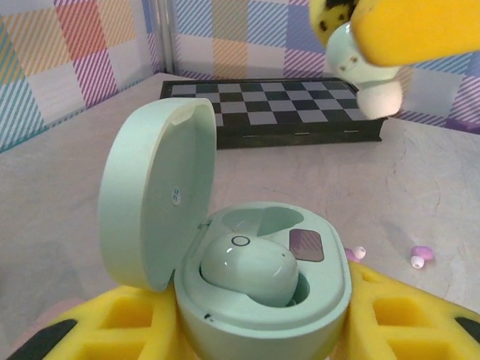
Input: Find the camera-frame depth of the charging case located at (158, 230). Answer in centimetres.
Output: Close to 6.6 cm.
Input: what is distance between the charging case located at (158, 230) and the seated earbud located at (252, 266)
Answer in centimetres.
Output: Approximately 2.0 cm.
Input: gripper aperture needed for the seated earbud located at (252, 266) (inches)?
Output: Maybe 0.5 in.
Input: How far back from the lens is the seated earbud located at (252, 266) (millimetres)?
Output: About 64 mm from the camera.
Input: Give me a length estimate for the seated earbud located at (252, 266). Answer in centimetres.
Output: Approximately 2.0 cm.
